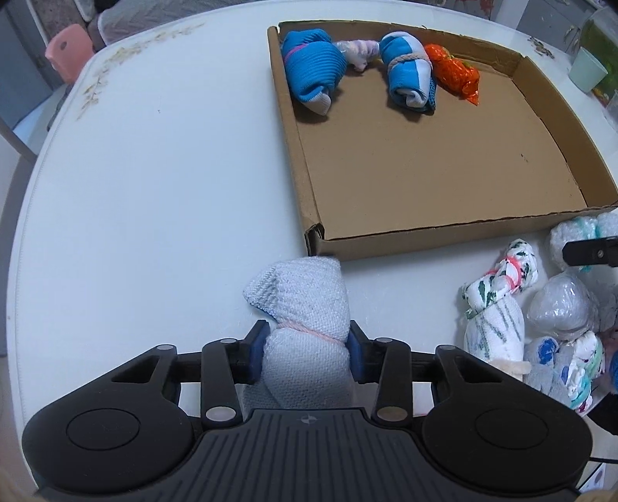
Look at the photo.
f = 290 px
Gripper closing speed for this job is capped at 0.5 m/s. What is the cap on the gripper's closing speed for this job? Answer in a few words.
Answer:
0.5 m/s
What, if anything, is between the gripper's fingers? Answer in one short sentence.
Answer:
A rolled-up whitish cloth bundle with a thin band around it is between the fingers.
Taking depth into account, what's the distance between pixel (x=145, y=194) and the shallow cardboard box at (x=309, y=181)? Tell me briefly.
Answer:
Around 13.6 cm, point to point.
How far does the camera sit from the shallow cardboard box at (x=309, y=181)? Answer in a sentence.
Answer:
I'd say 13.3 cm.
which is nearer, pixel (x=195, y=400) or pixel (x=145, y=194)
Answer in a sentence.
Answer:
The closer one is pixel (x=195, y=400).
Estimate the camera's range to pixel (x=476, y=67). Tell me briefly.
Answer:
Close to 24.4 cm.
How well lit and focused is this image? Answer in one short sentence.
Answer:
The scene is brightly lit and mostly in clear focus.
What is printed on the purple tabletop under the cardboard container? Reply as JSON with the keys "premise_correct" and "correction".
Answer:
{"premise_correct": false, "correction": "The tabletop is white, not purple."}
